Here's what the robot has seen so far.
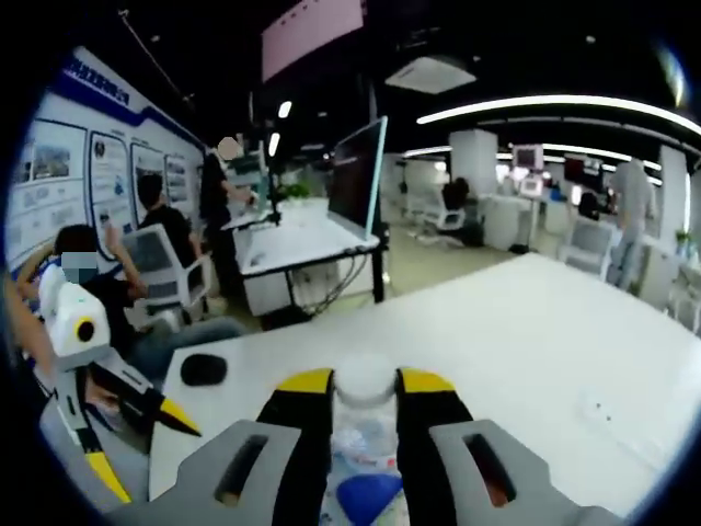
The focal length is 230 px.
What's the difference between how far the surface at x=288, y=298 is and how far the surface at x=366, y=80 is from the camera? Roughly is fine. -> Approximately 1273 mm.
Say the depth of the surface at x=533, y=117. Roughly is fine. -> Approximately 3175 mm.
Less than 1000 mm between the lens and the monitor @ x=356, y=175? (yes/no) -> Yes.
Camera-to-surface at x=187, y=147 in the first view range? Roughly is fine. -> Approximately 2935 mm.
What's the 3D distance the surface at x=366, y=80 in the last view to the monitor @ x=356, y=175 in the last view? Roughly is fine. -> Approximately 273 mm.
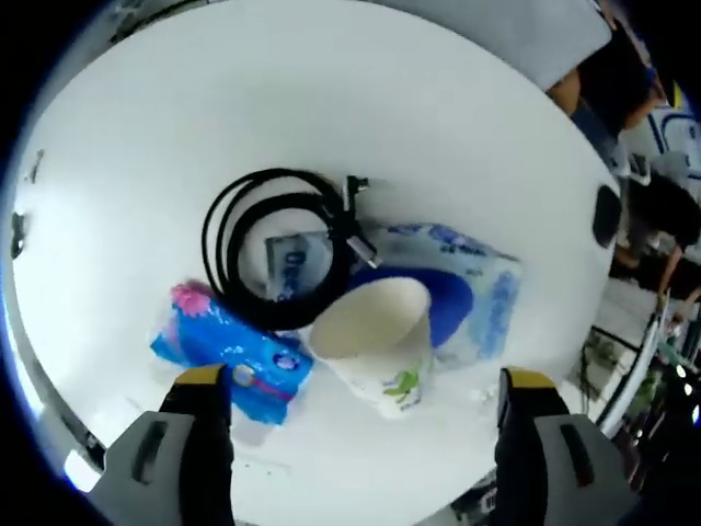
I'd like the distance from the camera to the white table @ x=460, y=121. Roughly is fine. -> Approximately 156 mm.
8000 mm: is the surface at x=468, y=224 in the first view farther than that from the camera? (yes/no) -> No.
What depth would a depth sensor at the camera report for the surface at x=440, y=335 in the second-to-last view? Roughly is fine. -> Approximately 394 mm.
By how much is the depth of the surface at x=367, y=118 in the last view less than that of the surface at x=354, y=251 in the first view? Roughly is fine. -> 278 mm.
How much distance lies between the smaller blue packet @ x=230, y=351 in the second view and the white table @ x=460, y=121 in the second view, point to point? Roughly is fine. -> Approximately 268 mm.
